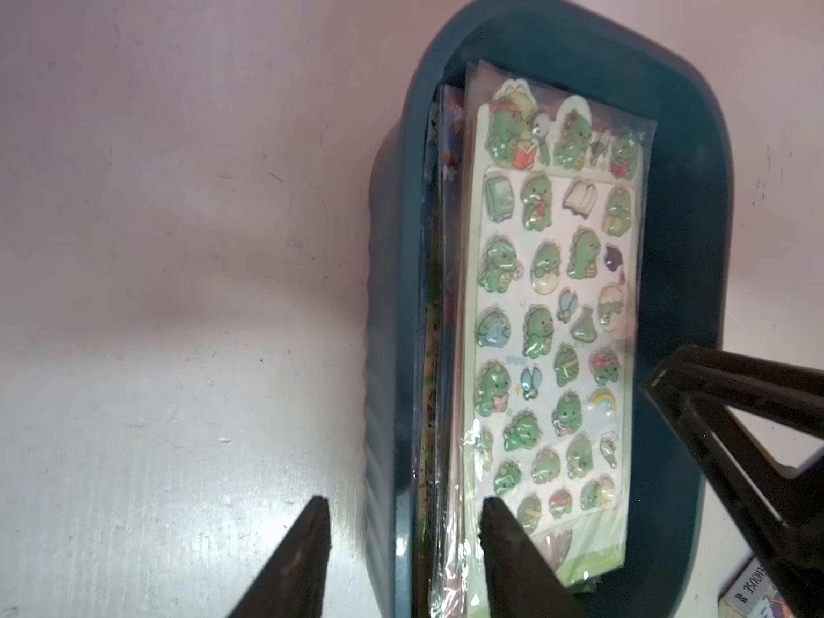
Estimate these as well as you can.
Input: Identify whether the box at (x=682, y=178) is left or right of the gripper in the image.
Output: right
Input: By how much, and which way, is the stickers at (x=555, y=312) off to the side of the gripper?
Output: right by 6.7 cm
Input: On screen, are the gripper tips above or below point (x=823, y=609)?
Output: above
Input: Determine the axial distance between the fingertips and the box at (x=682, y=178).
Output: 11.9 cm
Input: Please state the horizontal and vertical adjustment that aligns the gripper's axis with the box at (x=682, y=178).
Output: right by 13.4 cm and up by 6.6 cm
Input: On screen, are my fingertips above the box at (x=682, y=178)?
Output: no
